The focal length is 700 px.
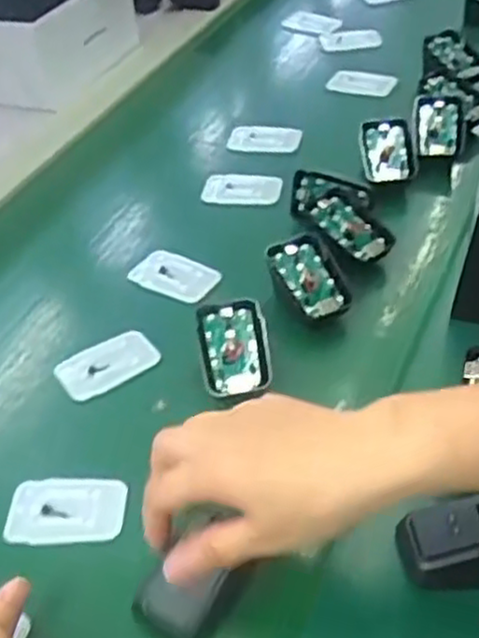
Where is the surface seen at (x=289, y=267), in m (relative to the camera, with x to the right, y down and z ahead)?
(0.036, -0.035, 0.520)

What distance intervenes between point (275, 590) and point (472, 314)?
236mm

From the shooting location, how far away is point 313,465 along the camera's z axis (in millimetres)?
290

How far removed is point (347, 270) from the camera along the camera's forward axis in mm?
536

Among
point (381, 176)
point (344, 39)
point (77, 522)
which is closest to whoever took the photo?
point (77, 522)

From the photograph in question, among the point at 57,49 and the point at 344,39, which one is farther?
the point at 344,39

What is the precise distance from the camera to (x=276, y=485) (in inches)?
11.53

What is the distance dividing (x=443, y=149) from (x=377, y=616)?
0.440m

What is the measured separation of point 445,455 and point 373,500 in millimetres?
35

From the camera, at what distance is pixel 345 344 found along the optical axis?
53.4 centimetres

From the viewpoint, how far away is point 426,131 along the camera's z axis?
0.668m

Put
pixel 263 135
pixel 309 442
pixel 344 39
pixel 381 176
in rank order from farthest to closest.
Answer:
pixel 344 39 → pixel 263 135 → pixel 381 176 → pixel 309 442

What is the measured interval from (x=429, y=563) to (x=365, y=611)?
1.73 inches

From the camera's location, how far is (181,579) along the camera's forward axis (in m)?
0.319

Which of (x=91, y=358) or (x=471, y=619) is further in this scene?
(x=91, y=358)

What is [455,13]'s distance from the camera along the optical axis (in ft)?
3.227

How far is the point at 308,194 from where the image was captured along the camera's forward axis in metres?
0.606

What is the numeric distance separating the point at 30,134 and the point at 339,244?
0.398 metres

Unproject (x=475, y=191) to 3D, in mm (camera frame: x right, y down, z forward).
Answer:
(204, -107, 636)

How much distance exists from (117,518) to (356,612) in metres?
0.145

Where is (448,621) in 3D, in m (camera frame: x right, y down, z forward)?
(0.105, 0.152, 0.336)

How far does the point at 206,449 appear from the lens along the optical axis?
322 millimetres
